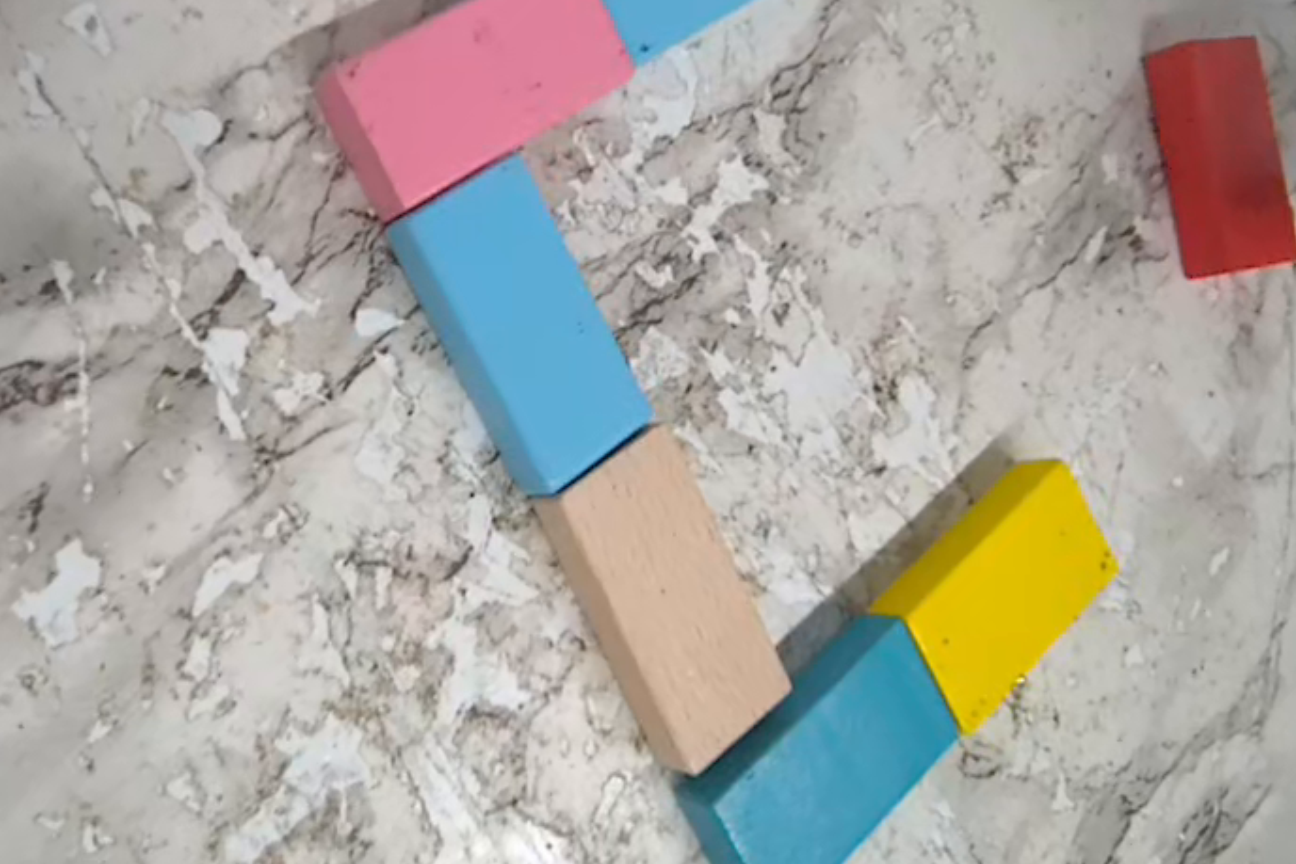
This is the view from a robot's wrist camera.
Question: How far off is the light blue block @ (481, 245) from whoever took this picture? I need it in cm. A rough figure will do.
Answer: 25 cm.

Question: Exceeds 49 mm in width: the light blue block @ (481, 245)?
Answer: No.

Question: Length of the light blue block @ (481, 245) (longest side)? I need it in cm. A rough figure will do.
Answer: 6 cm.

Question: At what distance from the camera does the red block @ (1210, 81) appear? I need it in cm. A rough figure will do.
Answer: 34 cm.

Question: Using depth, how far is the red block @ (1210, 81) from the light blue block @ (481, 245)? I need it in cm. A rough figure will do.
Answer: 22 cm.

